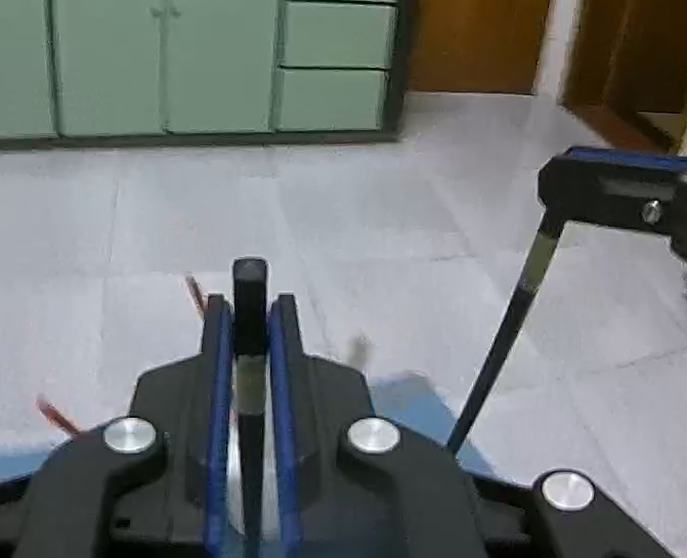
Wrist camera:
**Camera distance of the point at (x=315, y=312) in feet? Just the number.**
5

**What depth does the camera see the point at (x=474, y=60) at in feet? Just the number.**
9

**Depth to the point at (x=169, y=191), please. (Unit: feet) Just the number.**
6

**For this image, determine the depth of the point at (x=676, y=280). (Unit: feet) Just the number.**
6

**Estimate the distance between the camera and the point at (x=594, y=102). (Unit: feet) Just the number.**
10

